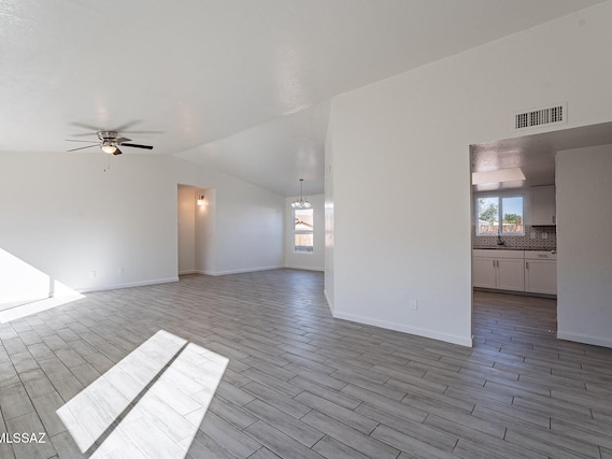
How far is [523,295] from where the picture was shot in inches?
232

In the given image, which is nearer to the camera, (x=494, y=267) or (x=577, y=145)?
(x=577, y=145)

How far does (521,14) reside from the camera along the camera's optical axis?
2713 millimetres

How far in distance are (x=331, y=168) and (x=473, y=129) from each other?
6.31 ft

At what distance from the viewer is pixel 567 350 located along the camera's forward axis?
3261 millimetres

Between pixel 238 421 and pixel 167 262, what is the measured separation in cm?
635

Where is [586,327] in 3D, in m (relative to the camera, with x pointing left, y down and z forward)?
(-3.01, 1.05, 3.46)

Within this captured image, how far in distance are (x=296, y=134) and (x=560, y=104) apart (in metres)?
3.95

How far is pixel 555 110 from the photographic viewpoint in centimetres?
286

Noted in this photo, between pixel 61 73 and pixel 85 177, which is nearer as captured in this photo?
pixel 61 73

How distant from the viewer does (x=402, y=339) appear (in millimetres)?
3572

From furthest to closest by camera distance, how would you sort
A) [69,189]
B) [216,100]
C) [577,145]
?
[69,189], [216,100], [577,145]

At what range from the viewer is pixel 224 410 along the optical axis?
2144 millimetres

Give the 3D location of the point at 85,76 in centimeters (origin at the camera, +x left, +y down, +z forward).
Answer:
(226, -156, 313)

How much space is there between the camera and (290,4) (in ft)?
7.67

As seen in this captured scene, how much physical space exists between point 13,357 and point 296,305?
140 inches

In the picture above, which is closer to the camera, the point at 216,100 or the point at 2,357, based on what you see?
the point at 2,357

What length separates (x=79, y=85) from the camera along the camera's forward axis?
3.28 metres

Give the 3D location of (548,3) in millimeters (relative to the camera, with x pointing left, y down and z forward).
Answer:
(-1961, -1835, 2609)

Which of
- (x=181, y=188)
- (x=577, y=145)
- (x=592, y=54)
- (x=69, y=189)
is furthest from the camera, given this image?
(x=181, y=188)

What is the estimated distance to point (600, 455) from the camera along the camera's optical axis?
175 centimetres

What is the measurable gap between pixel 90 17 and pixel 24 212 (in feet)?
16.5

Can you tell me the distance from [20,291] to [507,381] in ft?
24.3
